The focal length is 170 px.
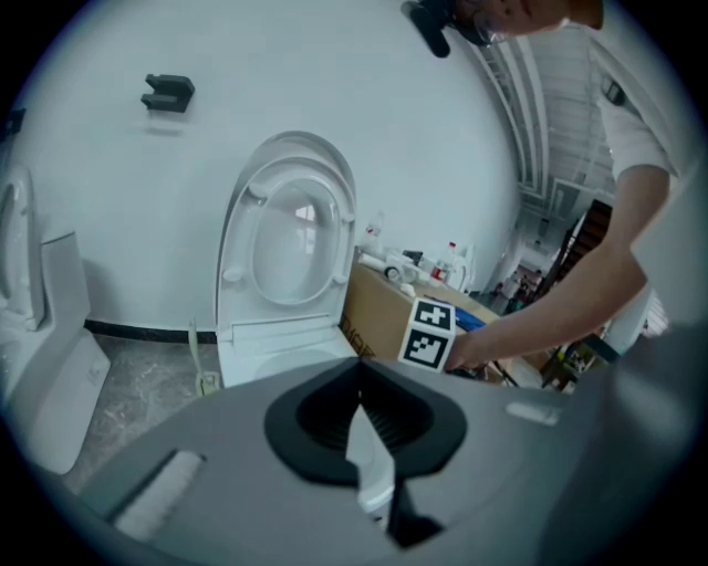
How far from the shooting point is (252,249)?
0.331 metres

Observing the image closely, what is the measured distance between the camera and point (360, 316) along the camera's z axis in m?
0.559

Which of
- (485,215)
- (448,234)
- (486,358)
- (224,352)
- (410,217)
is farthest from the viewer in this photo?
(485,215)

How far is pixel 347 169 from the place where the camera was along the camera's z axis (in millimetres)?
452

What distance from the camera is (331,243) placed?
0.496 meters

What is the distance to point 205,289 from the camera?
57.6 centimetres

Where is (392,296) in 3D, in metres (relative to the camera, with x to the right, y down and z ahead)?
(0.106, 0.050, 0.474)

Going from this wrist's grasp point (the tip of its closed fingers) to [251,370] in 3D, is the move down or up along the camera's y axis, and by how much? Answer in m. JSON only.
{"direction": "down", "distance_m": 0.163}

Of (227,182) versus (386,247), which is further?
(386,247)

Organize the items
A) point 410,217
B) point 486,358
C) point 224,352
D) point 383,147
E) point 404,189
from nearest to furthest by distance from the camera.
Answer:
point 486,358, point 224,352, point 383,147, point 404,189, point 410,217

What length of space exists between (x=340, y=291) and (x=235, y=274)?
0.319 m

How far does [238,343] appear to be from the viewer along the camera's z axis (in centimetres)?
35.7

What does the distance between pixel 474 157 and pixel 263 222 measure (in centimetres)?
177.3

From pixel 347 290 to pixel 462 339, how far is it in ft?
1.463

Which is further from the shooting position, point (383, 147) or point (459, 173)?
point (459, 173)

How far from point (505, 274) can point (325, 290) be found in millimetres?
5568

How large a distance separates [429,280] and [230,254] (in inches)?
31.41

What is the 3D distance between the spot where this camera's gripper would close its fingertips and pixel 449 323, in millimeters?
157

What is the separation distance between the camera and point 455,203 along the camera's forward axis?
1.234 meters

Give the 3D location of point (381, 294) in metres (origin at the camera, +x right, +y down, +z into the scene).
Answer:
(0.078, 0.046, 0.504)

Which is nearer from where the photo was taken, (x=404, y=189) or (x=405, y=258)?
(x=405, y=258)

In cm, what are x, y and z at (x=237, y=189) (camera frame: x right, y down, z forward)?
(-25.2, -19.3, 28.7)

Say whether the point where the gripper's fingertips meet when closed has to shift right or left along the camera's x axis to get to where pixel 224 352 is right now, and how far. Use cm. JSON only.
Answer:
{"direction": "left", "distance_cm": 33.1}

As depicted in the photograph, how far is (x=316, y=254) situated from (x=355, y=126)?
0.644 meters

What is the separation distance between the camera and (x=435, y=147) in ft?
2.858

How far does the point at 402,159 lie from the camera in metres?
0.802

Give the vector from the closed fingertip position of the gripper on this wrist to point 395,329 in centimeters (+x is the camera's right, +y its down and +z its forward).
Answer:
(10.3, 8.7, 33.6)
